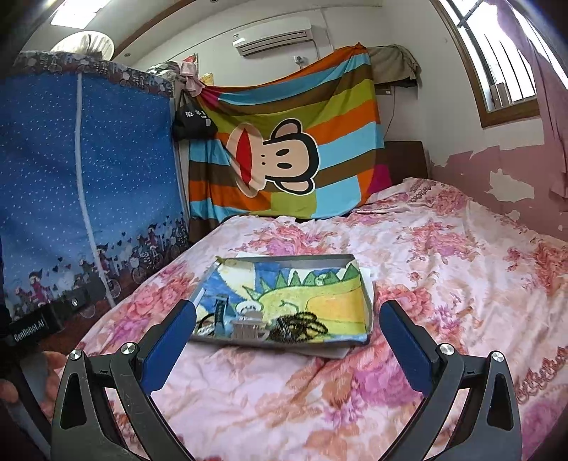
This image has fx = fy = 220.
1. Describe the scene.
A gripper with blue-lined jaws faces a bed with a pink floral cover, where a shallow tray holds a few small items, including a dark coiled cord. Behind it hang a colorful striped blanket with a cartoon monkey and a blue patterned cloth. There is a barred window on the right, above a wall with peeling paint.
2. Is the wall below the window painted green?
No, it's pink.
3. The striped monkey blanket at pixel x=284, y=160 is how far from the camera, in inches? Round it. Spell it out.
Sixty-two inches
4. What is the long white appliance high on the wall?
Airconditioner
